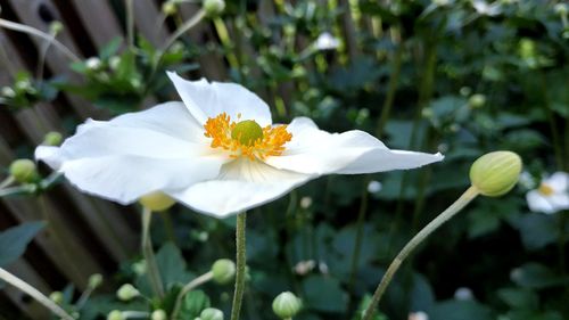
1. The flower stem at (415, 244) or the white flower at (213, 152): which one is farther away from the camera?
the white flower
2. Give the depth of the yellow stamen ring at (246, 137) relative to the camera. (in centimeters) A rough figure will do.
16cm
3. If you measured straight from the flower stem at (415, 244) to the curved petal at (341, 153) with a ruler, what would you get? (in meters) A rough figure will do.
0.02m
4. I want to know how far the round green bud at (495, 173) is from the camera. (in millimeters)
141mm
